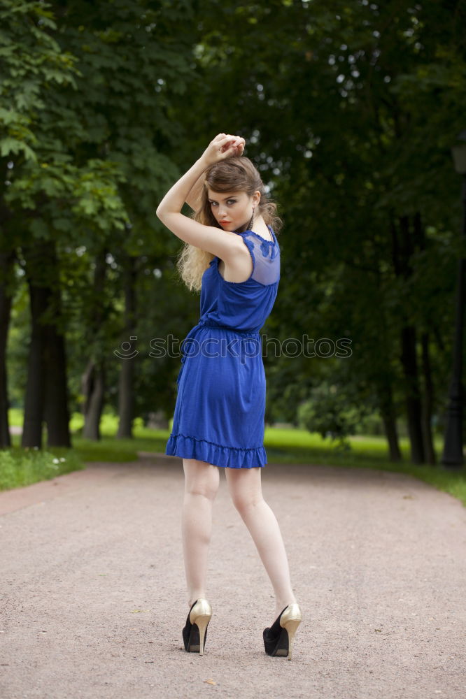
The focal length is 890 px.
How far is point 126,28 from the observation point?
37.6 ft

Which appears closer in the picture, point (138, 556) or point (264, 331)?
point (138, 556)

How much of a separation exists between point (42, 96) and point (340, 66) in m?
6.86

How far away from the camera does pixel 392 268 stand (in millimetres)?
19281

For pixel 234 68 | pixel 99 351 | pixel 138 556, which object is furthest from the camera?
pixel 99 351

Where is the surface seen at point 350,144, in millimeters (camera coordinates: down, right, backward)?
(-4140, 2377, -17891)

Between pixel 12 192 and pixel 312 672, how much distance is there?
7994 millimetres

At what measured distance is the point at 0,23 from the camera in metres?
10.1

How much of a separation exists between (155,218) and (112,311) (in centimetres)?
788

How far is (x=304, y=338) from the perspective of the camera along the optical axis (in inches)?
739

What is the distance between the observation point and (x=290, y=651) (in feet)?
11.6

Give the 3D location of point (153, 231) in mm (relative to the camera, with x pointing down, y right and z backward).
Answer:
(-1666, -1122, -12539)

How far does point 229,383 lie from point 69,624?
127 centimetres

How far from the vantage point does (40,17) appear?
34.0 feet

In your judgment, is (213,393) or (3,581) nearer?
(213,393)

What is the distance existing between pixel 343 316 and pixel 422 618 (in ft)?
46.7

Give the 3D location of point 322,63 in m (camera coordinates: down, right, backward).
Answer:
(-5.06, 1.59, -15.67)

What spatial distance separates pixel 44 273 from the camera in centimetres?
1484

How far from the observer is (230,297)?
363cm

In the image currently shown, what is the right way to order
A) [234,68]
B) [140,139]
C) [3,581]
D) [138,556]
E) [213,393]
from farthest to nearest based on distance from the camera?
[234,68] → [140,139] → [138,556] → [3,581] → [213,393]

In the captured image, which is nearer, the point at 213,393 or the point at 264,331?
the point at 213,393

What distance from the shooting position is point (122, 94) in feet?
37.8

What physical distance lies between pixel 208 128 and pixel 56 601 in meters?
13.9
